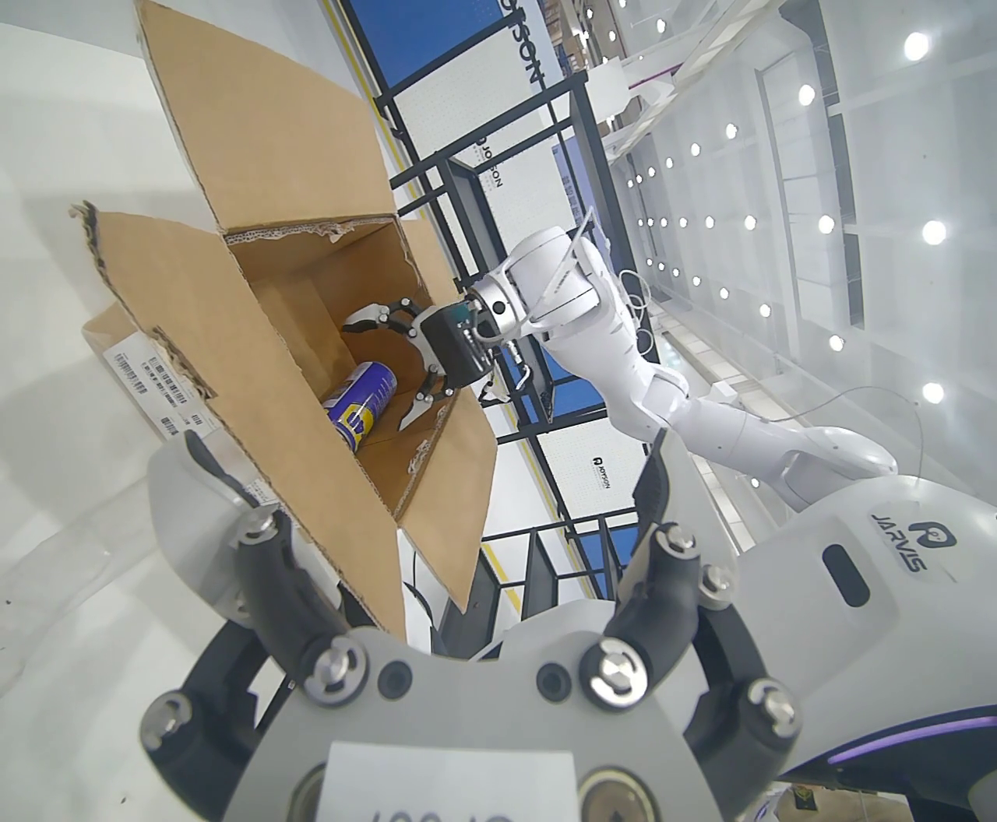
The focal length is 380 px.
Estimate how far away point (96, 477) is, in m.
0.247
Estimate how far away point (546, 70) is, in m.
2.477
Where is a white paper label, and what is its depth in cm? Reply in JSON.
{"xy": [371, 783], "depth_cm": 4.7}
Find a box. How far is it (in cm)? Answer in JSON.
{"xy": [247, 307], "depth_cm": 20.1}
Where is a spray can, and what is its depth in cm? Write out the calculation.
Position in the image: (354, 406)
Opposite edges: (342, 384), (378, 416)
Size in the image = √((378 − 342)² + (416 − 384)²) = 48 px
True size ≈ 5.8 cm
Distance = focal length × true size / size in the image = 380 × 5.8 / 48 = 45.9 cm
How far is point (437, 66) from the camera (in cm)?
247.8
